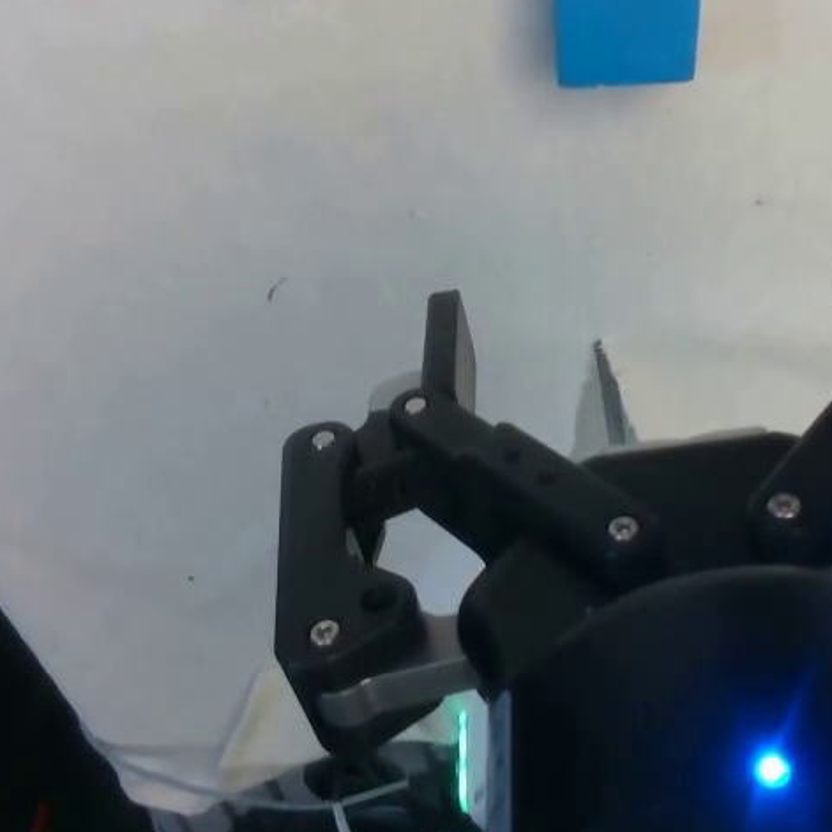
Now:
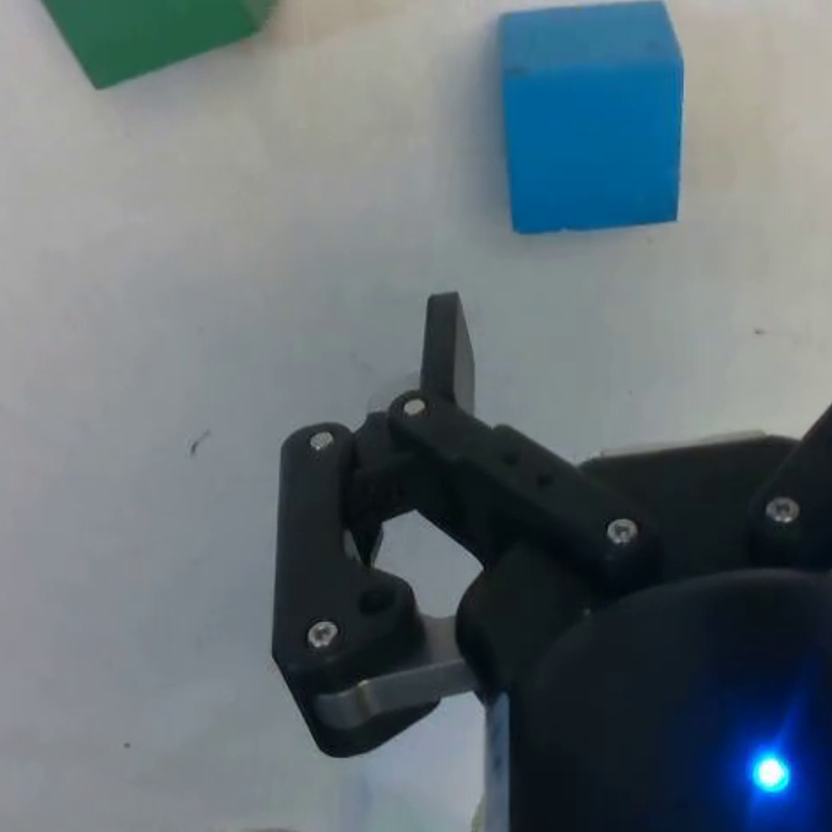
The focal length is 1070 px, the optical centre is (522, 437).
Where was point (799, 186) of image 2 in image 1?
[800, 68]
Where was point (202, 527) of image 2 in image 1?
[273, 371]
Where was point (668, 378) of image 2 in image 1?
[683, 244]
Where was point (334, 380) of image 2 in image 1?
[395, 236]
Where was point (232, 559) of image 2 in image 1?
[297, 402]
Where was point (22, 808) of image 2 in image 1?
[93, 641]
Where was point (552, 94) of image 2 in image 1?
out of view
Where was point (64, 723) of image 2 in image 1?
[139, 557]
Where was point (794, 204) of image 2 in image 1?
[796, 84]
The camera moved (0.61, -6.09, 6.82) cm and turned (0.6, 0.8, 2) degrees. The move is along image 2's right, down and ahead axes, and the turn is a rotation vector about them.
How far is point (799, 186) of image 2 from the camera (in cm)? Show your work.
In image 1: (800, 68)
Lens distortion: small
Corrected for the turn = (800, 68) rotated by (-0.6, -0.8, -2) degrees = (770, 73)
Shift in y = 73 − 186 = -113 px
Pixels from centre = 73 − 437 = -364 px
Depth = (focal length × move down − pixels from centre × move ahead) / shift = (1070 × (-6.09) − (-364) × 6.82) / (-113) = (-6516.3 − (-2482.48)) / (-113) = -4033.82 / (-113) = 35.7 cm
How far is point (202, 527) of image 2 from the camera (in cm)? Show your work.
In image 1: (273, 371)
Lens distortion: small
Corrected for the turn = (273, 371) rotated by (-0.6, -0.8, -2) degrees = (255, 391)
Shift in y = 391 − 527 = -136 px
Pixels from centre = 391 − 437 = -46 px
Depth = (focal length × move down − pixels from centre × move ahead) / shift = (1070 × (-6.09) − (-46) × 6.82) / (-136) = (-6516.3 − (-313.72)) / (-136) = -6202.58 / (-136) = 45.6 cm
